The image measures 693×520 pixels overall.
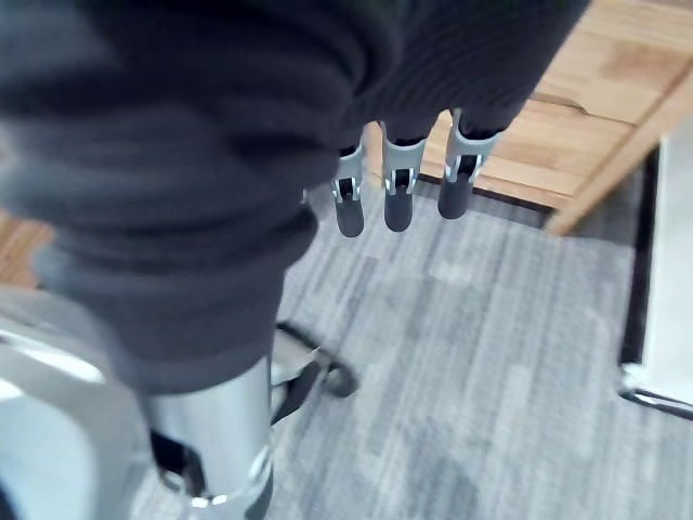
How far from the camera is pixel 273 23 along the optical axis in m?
0.09

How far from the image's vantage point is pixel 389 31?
10.1 centimetres

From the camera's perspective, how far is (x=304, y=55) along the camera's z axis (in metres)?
0.10

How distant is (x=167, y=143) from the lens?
0.10 metres

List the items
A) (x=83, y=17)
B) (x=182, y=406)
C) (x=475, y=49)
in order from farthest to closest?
(x=182, y=406), (x=475, y=49), (x=83, y=17)

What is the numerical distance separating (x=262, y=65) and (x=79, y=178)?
6.9 centimetres

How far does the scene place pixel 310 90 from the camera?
0.348 ft

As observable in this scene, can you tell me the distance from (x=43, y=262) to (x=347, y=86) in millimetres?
138

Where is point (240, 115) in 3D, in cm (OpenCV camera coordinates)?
(-2.7, -5.0, 10.5)

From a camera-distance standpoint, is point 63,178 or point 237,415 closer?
point 63,178

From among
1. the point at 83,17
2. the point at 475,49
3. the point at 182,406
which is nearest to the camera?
the point at 83,17

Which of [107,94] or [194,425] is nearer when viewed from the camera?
[107,94]

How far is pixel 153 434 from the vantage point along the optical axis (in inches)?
8.91

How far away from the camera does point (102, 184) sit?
0.362 ft

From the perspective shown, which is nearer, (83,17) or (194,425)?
(83,17)

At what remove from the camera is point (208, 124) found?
0.341ft

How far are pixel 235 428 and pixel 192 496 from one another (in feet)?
0.26

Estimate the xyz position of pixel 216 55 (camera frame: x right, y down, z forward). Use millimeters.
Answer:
(-30, -58, 91)

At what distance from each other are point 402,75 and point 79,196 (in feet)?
0.39

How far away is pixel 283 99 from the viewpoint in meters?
0.10

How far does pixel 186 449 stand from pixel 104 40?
22.9cm

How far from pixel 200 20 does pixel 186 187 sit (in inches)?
1.88

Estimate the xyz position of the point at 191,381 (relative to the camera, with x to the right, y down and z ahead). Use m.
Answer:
(-0.078, 0.059, 0.191)
